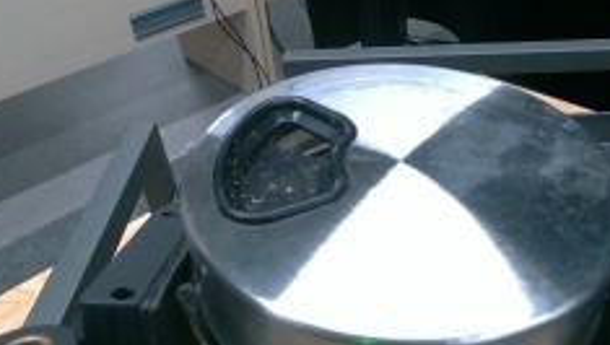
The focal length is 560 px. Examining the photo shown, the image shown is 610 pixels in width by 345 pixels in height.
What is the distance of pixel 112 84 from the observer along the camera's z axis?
214.8 cm

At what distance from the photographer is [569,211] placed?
6.4 cm

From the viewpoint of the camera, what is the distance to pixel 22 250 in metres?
1.405

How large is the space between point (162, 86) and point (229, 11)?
550 millimetres

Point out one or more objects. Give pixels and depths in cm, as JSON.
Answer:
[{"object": "jar", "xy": [406, 265], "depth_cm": 5.8}]

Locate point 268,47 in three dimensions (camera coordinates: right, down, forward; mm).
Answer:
(-112, -389, 1788)

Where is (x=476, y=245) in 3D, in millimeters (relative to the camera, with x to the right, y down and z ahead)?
(18, 8, 60)

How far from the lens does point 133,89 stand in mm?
2103

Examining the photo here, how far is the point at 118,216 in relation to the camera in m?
0.226

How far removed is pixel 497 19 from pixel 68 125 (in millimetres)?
1387

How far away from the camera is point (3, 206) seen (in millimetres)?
1572

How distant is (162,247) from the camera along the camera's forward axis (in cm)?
8.2

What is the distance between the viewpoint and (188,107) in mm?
1955

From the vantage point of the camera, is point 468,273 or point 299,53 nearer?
point 468,273

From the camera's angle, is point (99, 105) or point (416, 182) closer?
point (416, 182)

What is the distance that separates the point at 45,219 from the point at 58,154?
33.4 cm

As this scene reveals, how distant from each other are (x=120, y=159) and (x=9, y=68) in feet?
4.232

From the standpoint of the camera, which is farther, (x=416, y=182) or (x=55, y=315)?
(x=55, y=315)
